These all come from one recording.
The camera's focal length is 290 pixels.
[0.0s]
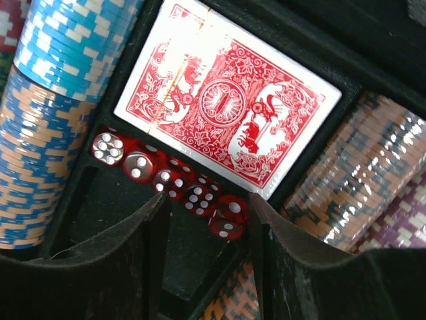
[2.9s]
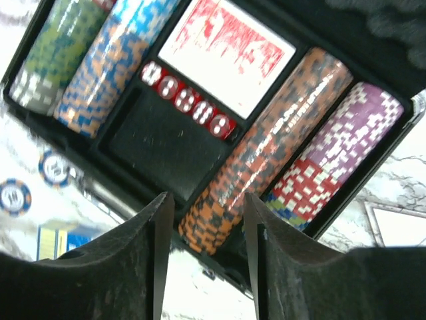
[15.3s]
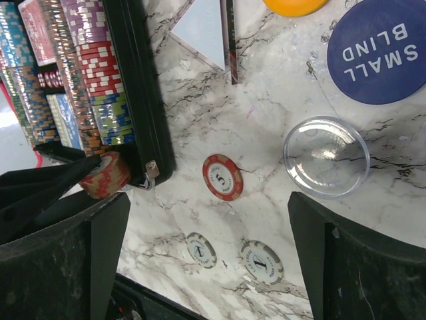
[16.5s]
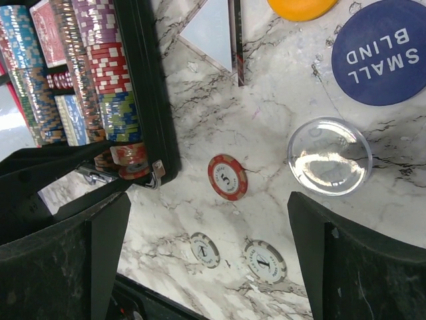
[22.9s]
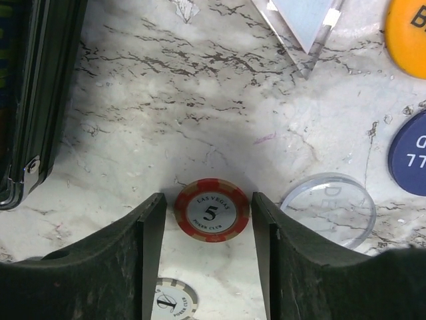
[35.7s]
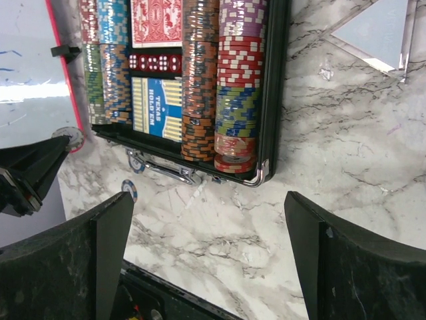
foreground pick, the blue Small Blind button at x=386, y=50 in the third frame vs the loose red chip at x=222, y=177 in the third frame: The blue Small Blind button
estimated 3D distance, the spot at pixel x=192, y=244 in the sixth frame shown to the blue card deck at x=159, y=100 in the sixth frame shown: 191 mm
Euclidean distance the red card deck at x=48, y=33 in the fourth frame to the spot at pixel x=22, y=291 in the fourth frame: 332 mm
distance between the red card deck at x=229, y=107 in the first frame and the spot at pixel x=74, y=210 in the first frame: 114 mm
